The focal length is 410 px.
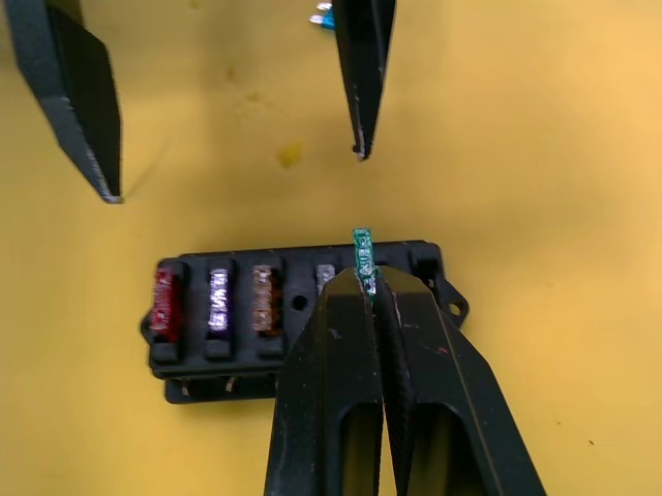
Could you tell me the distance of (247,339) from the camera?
117 millimetres

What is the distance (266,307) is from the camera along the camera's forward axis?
4.45 inches

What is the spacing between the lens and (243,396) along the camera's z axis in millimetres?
129

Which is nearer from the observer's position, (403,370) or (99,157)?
(403,370)

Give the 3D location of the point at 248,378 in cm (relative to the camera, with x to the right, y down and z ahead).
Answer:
(-2.6, 4.1, 12.8)

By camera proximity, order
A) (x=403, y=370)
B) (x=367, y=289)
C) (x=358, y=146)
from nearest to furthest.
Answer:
(x=403, y=370)
(x=367, y=289)
(x=358, y=146)

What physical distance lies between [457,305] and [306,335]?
84mm

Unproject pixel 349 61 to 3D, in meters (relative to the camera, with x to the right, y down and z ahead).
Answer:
(0.005, -0.050, 0.110)

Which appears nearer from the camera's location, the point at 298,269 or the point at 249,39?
the point at 298,269

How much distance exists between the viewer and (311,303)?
0.396 ft

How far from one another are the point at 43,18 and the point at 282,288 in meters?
0.091

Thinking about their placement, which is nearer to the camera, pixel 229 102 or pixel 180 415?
pixel 180 415

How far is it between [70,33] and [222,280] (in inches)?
3.00

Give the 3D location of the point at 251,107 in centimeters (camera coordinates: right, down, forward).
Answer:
(-3.5, -6.1, 17.8)

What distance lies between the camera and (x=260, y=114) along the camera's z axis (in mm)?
177

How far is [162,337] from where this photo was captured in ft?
0.376

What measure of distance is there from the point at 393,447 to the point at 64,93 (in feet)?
0.361

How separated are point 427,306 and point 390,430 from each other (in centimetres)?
2.3

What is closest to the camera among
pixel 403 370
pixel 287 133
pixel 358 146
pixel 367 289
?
pixel 403 370

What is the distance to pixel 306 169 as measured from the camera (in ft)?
0.544

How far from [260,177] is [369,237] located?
72 mm

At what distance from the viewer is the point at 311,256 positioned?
0.415 feet

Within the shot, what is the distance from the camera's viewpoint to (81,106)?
10.5 cm
